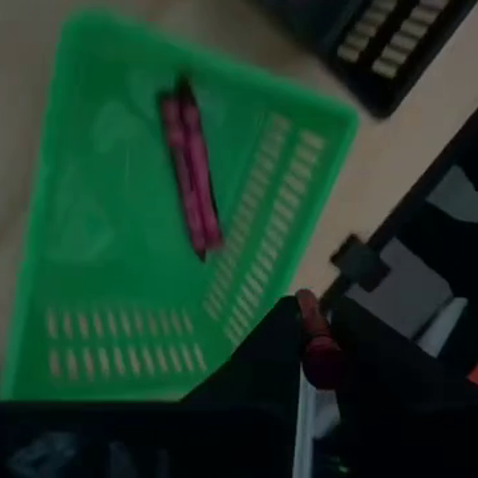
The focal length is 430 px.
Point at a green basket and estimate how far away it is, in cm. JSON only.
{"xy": [136, 316], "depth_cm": 23.3}
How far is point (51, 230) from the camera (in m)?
0.196
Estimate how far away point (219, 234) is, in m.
0.233
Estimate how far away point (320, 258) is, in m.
0.296
